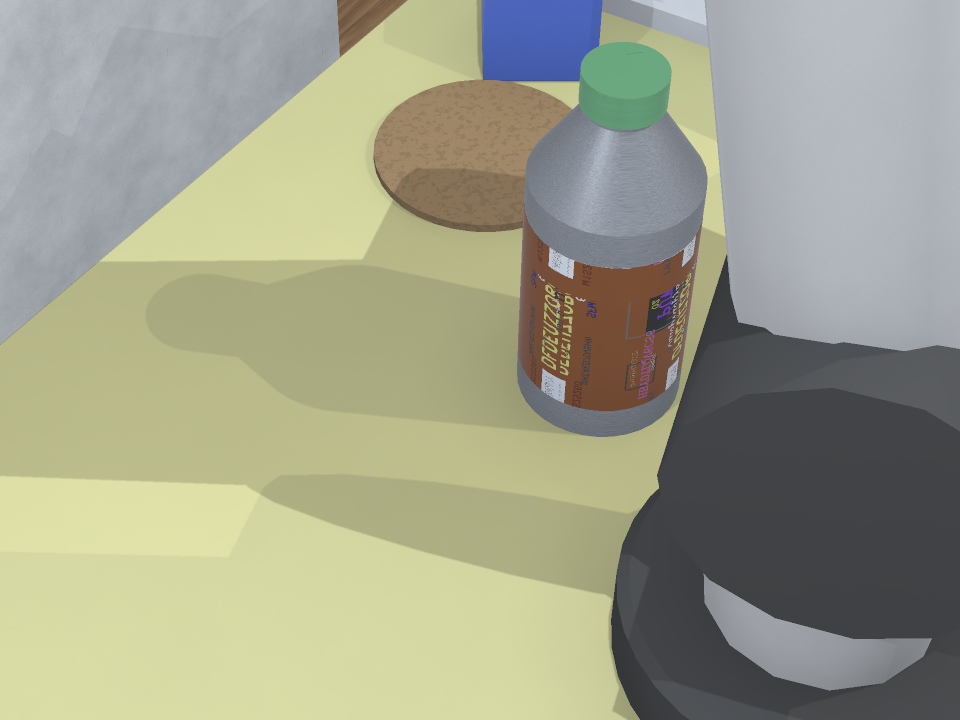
The depth at the surface at <792, 326> is 46.8 centimetres.
The distance between the camera and the surface at <723, 85> comes out to 43.6 centimetres.
The camera's distance to the coaster seen at <464, 152> is greater than its distance to the surface at <828, 534> by 29.8 centimetres.
In this image, the depth of the surface at <833, 171> is roughly 42.4 centimetres.
Measured from the camera, the bottle seen at <609, 250> is 61.5 centimetres away.
From the lens, the surface at <438, 624> is about 62.8 centimetres away.
The image puts the surface at <789, 556> at a depth of 50.3 centimetres.
